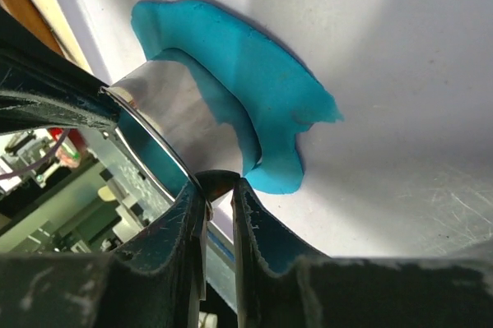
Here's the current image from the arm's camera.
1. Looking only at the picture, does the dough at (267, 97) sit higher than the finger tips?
Yes.
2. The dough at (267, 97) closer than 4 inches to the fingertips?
Yes.
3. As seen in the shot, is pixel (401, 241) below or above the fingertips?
Below.
